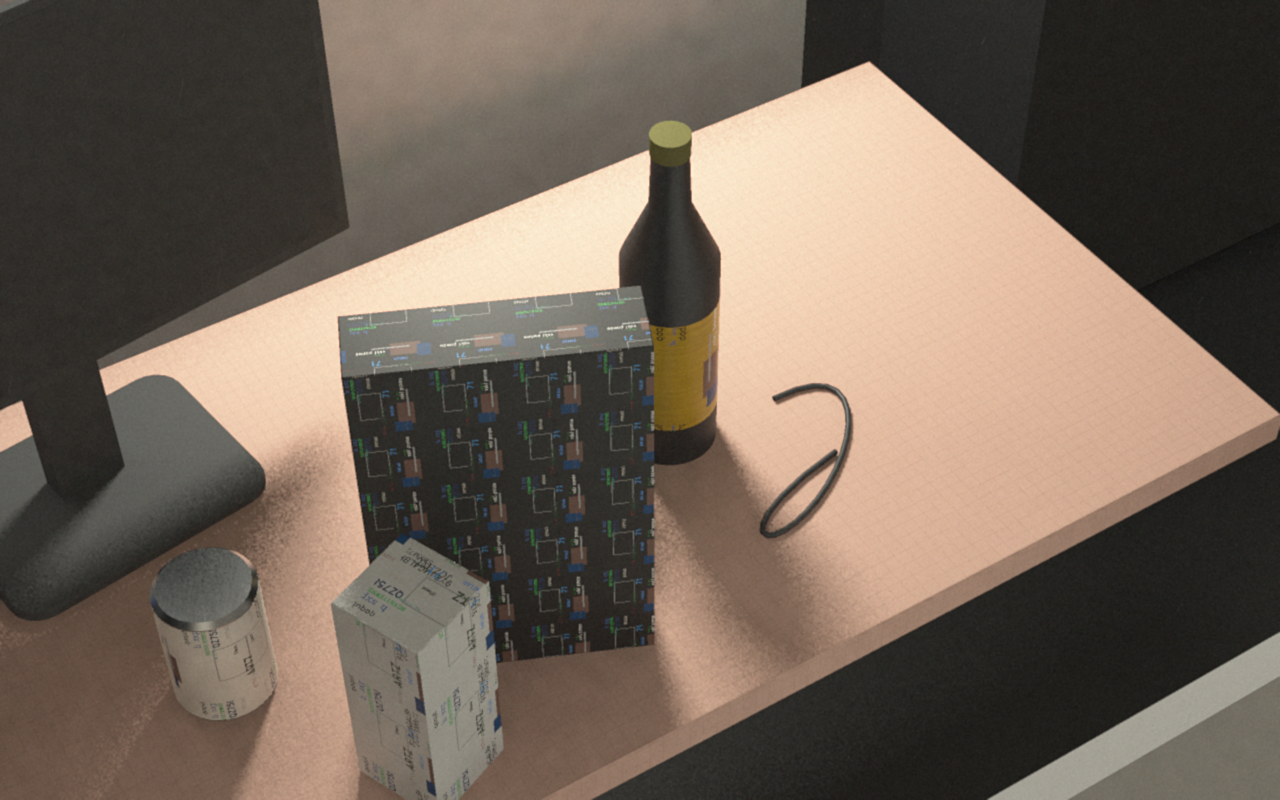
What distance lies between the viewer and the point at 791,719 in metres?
2.46

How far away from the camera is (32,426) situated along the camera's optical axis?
1.60 metres

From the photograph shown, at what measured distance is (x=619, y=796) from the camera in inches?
93.89

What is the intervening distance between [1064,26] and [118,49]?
1.39m

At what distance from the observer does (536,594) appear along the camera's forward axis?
1.49m

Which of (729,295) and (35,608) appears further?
(729,295)

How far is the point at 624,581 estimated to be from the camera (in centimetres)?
149.1

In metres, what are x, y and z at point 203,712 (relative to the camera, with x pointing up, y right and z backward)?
(-0.220, -0.307, -1.494)

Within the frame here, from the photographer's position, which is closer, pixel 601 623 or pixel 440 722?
pixel 440 722

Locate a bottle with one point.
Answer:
[677, 298]

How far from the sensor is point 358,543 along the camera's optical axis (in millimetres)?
1618

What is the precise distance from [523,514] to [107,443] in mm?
395

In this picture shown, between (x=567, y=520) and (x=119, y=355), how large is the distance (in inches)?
25.62

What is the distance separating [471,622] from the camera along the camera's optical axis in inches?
53.44

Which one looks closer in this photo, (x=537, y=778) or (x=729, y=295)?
(x=537, y=778)

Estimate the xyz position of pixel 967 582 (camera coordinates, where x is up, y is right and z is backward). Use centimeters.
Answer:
(-13.7, 24.6, -159.3)

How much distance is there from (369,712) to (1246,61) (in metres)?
1.78

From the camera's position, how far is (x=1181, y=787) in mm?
1070
